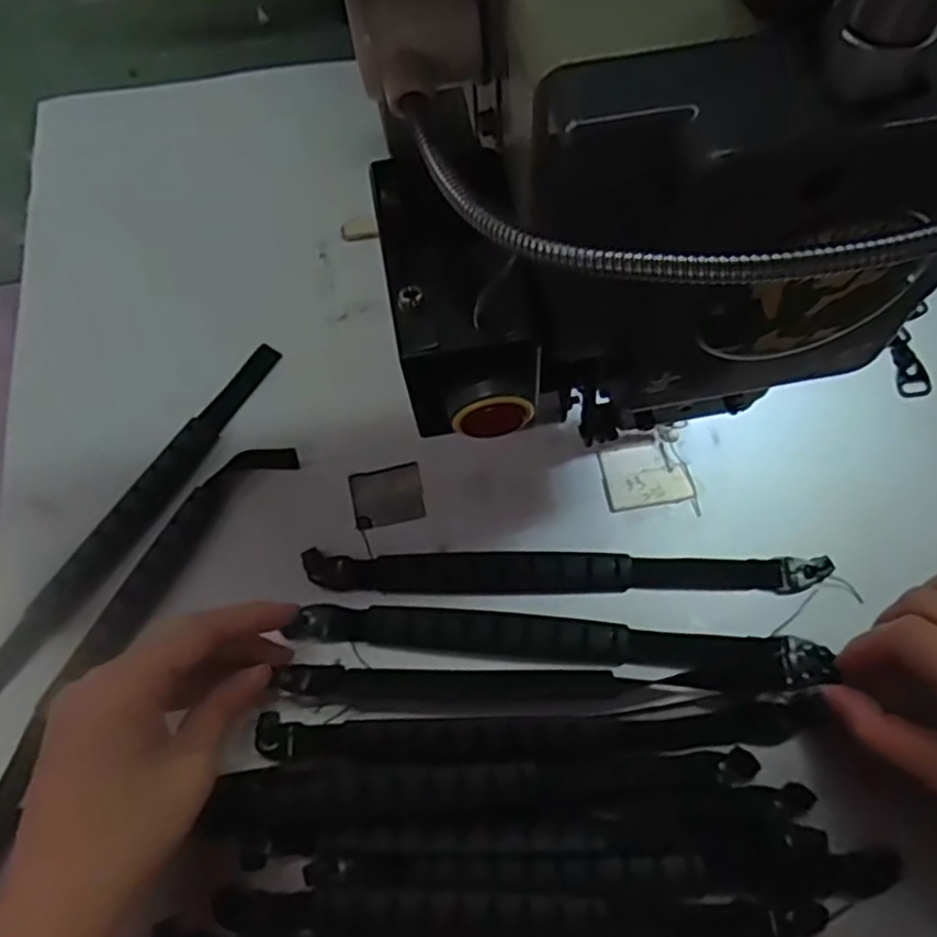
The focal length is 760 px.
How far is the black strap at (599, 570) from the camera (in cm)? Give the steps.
Edges: (305, 570), (830, 577)
Physical size ≈ 23.9 cm
Apparent size = sqrt((830 - 305)^2 + (577 - 570)^2) = 525 px
Distance from the camera = focal length * physical size / apparent size = 760 * 23.9 / 525 = 34.6 cm
